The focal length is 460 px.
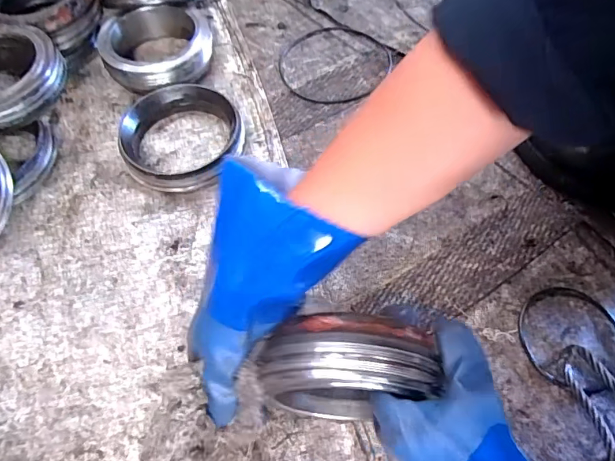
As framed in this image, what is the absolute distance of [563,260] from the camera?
53.6 centimetres

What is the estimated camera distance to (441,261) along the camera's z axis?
20.87 inches

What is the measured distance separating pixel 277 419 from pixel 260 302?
16.7 centimetres

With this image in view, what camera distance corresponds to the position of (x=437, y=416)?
315 mm

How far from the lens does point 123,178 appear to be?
1.936ft

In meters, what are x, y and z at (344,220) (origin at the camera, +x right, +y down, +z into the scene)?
(0.024, -0.007, 0.308)

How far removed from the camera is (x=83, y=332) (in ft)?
1.591

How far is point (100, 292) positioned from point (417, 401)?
362mm

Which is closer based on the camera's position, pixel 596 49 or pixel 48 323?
pixel 596 49

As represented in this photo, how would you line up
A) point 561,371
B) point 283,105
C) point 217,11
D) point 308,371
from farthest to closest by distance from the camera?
point 217,11 > point 283,105 > point 561,371 > point 308,371

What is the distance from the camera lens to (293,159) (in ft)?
1.979

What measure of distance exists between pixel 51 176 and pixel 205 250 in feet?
0.770

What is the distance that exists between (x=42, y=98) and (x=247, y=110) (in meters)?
0.252

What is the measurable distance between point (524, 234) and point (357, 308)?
0.225 m

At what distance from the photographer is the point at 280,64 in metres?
0.689

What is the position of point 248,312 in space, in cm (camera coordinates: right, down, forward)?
(-4.3, 6.1, 34.2)

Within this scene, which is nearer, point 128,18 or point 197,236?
point 197,236

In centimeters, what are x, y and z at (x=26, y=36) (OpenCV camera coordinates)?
(-36.2, -25.0, 59.5)

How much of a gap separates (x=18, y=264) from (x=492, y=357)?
530mm

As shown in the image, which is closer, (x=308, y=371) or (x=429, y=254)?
(x=308, y=371)

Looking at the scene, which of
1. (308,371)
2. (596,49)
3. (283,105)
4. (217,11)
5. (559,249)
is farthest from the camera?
(217,11)

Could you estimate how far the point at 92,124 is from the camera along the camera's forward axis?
2.082 ft

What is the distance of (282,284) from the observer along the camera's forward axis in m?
0.333
